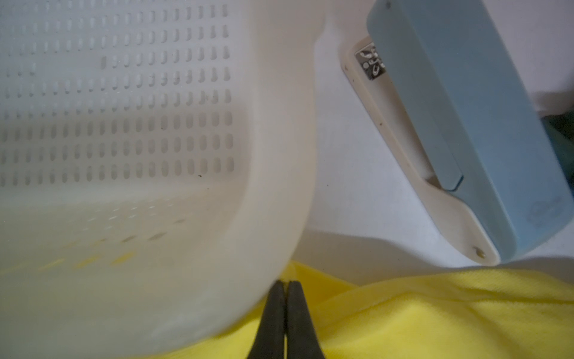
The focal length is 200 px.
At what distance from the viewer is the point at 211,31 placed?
151 millimetres

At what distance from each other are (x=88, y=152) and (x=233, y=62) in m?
0.124

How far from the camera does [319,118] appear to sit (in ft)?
0.471

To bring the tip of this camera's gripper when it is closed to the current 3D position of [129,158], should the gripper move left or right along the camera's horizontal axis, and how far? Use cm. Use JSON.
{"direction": "left", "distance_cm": 11.5}

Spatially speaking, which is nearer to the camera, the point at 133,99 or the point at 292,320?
the point at 292,320

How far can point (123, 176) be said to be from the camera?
146 mm

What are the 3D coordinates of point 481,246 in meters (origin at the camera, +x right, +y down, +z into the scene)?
(0.105, 0.034, 0.108)

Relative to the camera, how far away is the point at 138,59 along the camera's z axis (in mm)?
152

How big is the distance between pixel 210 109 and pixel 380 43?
114 millimetres

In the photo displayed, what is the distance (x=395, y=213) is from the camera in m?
0.138

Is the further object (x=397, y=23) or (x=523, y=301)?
(x=523, y=301)

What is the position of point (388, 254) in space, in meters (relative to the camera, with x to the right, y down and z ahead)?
(0.069, 0.048, 0.136)

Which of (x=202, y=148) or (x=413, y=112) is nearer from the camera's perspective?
(x=413, y=112)

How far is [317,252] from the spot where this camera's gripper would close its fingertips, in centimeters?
4.8

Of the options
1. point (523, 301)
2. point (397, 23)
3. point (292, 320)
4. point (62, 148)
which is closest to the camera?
point (292, 320)

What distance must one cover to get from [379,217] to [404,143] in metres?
0.048

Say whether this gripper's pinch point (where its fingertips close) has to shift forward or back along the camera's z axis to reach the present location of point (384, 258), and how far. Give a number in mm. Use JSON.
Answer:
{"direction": "forward", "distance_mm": 41}

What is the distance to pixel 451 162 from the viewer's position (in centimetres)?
10.3

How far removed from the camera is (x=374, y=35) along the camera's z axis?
10.7cm

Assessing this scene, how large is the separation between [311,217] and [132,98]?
15.5cm

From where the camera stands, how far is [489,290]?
129mm

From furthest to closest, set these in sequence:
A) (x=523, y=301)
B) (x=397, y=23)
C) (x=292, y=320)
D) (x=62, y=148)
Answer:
(x=62, y=148)
(x=523, y=301)
(x=397, y=23)
(x=292, y=320)

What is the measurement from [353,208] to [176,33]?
0.586 feet

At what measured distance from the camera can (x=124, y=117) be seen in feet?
0.487

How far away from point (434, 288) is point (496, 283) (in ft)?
0.127

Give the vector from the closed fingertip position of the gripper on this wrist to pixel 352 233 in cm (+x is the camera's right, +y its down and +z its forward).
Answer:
(4.6, -1.5, 4.2)

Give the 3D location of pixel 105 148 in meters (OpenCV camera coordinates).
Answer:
(-0.133, -0.021, 0.147)
